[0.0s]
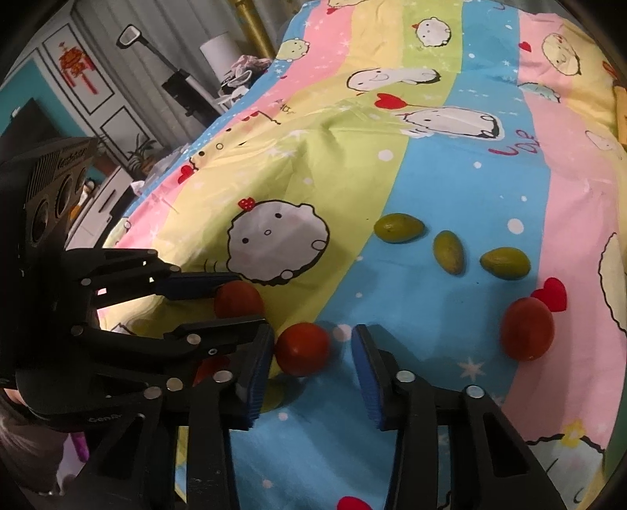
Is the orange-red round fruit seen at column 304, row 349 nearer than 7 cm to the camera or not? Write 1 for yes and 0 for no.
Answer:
0
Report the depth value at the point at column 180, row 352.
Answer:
Around 9.1 cm
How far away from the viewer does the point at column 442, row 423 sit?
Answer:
Around 6.3 cm
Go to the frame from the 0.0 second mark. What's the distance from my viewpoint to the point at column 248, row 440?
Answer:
Around 10.8 cm
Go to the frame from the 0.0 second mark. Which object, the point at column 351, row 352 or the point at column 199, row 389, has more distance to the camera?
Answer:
The point at column 351, row 352
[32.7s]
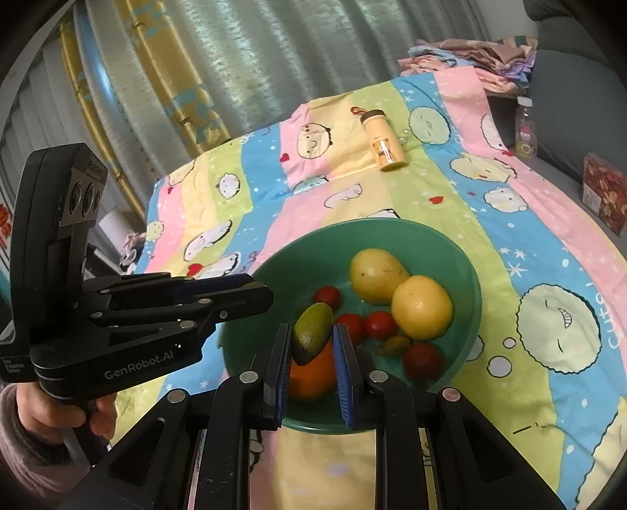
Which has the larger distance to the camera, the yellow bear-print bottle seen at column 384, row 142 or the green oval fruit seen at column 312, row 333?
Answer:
The yellow bear-print bottle
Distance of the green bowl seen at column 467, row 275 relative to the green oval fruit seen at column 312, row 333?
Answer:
Around 12.6 cm
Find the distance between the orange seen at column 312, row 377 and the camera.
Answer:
Around 17.0 cm
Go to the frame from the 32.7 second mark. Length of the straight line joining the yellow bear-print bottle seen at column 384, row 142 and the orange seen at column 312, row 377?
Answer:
Around 47.6 cm
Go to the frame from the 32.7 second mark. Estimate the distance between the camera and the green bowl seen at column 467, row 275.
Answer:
Around 15.4 cm
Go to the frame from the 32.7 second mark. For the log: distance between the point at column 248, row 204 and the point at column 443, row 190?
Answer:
Around 50.6 cm
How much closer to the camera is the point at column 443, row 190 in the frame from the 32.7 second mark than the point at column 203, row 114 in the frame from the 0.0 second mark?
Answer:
68.7 cm
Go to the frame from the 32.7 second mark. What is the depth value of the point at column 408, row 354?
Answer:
Around 17.7 cm
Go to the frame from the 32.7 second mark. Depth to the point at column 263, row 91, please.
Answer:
Around 81.6 cm
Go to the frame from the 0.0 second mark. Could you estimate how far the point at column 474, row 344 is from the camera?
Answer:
Around 10.2 cm
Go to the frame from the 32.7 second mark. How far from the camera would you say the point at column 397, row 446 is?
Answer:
Around 4.6 cm
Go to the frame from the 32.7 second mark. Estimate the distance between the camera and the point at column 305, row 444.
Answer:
Around 16.1 cm
